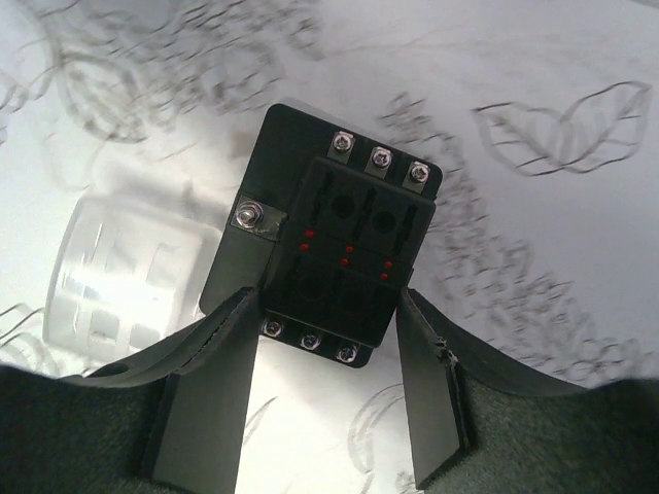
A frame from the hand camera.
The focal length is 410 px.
Q1. Nearer to camera: the spot at pixel x=315, y=207, or the spot at pixel x=67, y=135? Tell me briefly.
A1. The spot at pixel x=315, y=207 is closer.

Q2. Tell me how far into the scene the spot at pixel x=446, y=410 sits, measured from the camera. Answer in millimeters. Tell me briefly.
A2. The depth is 85mm.

Q3. Tell me the distance between the camera and the spot at pixel x=595, y=224. Answer in millimeters. Tell me briefly.
A3. Depth: 158mm.

Q4. Would you say the spot at pixel x=87, y=312 lies more than 73mm from where the camera is?
A4. yes

Q5. What's the camera's distance to the spot at pixel x=464, y=126, in millimeters? Tell me briefly.
A5. 156mm or so.

Q6. what depth is the spot at pixel x=484, y=165 at
Answer in millimeters. Tell me briefly.
A6. 157mm or so.

